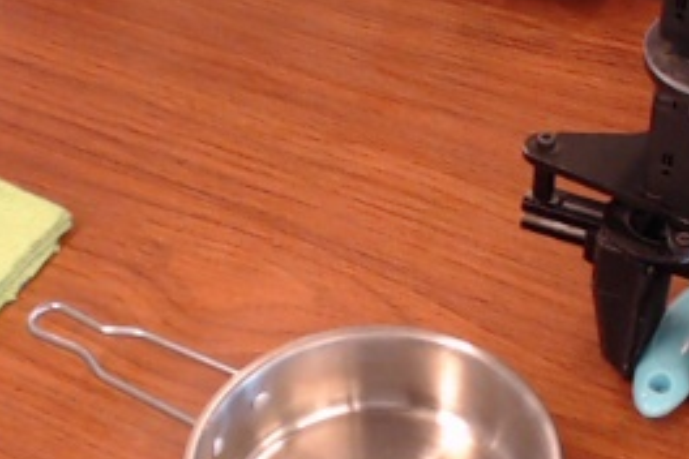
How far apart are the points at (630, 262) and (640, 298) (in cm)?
2.1
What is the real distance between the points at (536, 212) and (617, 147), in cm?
3.0
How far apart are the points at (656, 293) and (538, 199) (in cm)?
4.9
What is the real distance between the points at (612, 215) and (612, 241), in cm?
0.8
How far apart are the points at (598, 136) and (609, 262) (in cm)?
3.5
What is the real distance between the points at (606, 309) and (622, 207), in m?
0.031
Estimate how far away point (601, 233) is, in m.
0.428
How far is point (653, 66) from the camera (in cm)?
38.1
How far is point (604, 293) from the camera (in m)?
0.439
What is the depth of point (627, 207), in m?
0.429
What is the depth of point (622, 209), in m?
0.428
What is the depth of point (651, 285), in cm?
45.3
